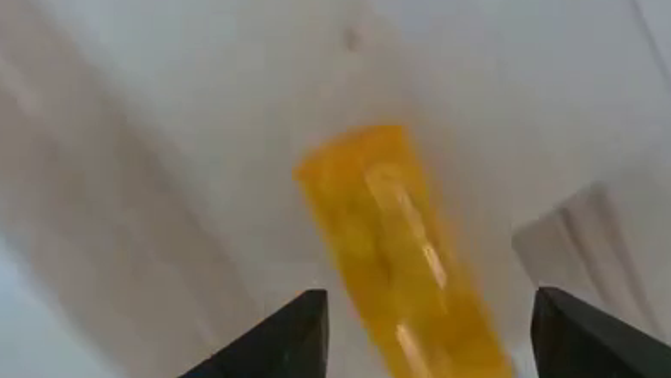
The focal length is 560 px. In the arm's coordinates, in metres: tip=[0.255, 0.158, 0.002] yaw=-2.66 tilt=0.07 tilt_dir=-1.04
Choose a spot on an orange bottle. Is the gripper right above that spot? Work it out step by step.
Orange bottle: pixel (361, 177)
Spot straight below the gripper: (436, 311)
Gap right in the picture ≈ -0.015 m
Gap up in the picture ≈ 0.025 m
Picture right, in the arm's axes = (cos(yaw), sin(yaw)) = (cos(-2.66), sin(-2.66)) = (-0.886, -0.463)
Picture up, in the arm's axes = (-sin(yaw), cos(yaw)) = (0.463, -0.886)
Move = gap right × picture right + gap up × picture up = -0.015 × (-0.886, -0.463) + 0.025 × (0.463, -0.886) = (0.025, -0.015) m
New position = tip + move = (0.255, 0.158) + (0.025, -0.015) = (0.280, 0.143) m
Length of the move = √(0.025² + (-0.015)²) = 0.029 m
Lined up (within 0.02 m)? 0.029 ≥ 0.02, so no
